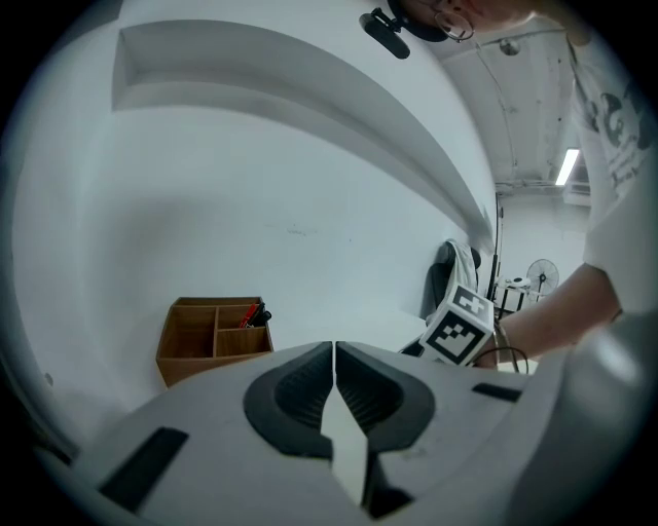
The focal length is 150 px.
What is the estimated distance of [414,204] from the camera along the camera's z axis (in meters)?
0.680

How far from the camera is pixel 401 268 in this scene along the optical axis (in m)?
0.668

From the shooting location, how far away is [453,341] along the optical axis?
13.6cm

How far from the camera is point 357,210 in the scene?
0.496 meters

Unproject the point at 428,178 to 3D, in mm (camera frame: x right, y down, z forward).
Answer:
(559, -481, 736)

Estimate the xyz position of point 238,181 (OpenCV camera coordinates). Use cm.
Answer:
(-21.5, -19.0, 30.7)

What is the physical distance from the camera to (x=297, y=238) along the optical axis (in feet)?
1.323

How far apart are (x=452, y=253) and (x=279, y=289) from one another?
99.4cm

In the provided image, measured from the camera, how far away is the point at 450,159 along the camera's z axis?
0.543 meters

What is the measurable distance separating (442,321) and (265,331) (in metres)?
0.285

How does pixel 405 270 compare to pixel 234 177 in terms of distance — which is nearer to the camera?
pixel 234 177

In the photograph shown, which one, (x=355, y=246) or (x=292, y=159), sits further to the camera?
(x=355, y=246)

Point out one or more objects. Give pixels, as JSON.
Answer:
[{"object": "box", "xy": [214, 334]}]

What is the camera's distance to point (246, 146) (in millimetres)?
300

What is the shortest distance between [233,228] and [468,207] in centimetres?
158.2

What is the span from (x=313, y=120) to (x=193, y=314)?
59.3 centimetres

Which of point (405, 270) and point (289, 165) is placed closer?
point (289, 165)

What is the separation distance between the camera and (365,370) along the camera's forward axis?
72 millimetres
